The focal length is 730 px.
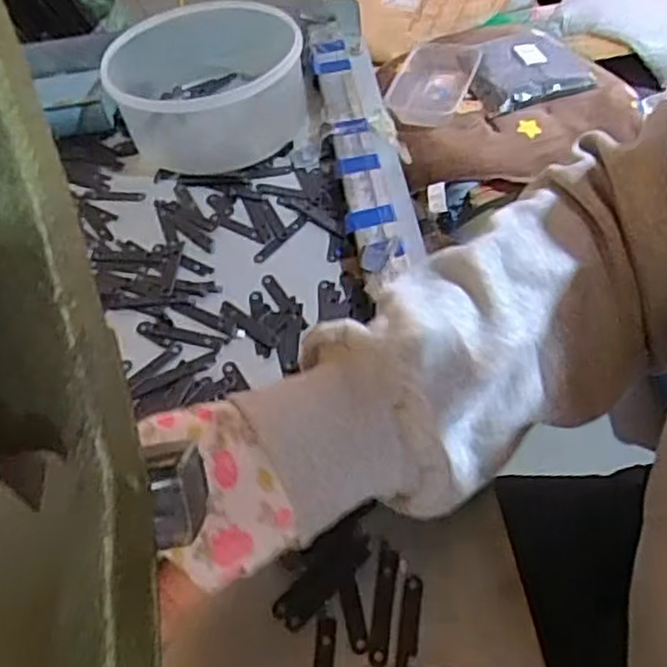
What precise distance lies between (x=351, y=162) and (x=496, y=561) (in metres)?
0.285

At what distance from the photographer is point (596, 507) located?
0.573m

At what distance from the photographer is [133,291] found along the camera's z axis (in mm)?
483

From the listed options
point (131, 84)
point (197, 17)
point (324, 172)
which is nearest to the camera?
point (324, 172)

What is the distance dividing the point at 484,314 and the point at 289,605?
165mm

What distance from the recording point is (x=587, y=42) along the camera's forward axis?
177.8cm

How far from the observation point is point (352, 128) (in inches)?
21.06

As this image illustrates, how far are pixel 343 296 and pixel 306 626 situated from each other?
19.5 cm

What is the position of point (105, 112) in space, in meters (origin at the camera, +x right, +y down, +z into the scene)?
(-0.186, -0.182, 0.596)

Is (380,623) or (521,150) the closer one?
(380,623)

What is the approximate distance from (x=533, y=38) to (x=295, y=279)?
2.754 ft

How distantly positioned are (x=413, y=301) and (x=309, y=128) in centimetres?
29.8

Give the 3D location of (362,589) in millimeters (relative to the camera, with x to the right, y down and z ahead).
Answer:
(14, 120, 353)

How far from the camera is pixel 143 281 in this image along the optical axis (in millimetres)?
488

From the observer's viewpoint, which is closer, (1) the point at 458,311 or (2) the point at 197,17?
(1) the point at 458,311

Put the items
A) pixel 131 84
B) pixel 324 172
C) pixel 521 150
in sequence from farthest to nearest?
pixel 521 150 → pixel 131 84 → pixel 324 172

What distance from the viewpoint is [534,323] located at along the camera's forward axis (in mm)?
326

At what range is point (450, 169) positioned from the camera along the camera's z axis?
3.205 ft

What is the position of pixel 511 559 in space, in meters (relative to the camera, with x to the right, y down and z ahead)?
(0.085, 0.106, 0.348)

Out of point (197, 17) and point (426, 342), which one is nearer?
point (426, 342)

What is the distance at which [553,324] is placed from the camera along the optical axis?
1.067ft

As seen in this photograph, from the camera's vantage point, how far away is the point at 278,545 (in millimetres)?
282

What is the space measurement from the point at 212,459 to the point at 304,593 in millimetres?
114
